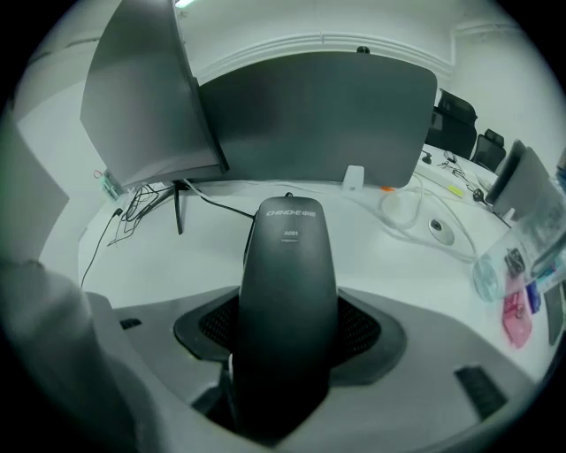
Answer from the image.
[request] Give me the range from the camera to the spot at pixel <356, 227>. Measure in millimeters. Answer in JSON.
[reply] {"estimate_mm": 204}
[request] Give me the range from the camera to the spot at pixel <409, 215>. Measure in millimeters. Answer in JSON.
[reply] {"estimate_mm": 209}
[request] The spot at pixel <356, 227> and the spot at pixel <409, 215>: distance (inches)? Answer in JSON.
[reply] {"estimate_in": 5.2}
